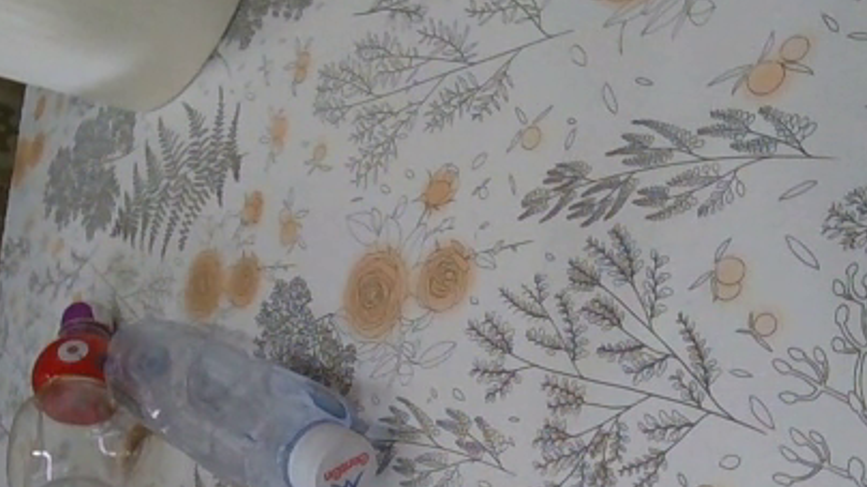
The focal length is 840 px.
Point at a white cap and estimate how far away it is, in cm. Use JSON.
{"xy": [333, 466], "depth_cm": 31.9}
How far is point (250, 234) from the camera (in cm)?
44.8
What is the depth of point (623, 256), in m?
0.282
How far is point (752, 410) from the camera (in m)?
0.244
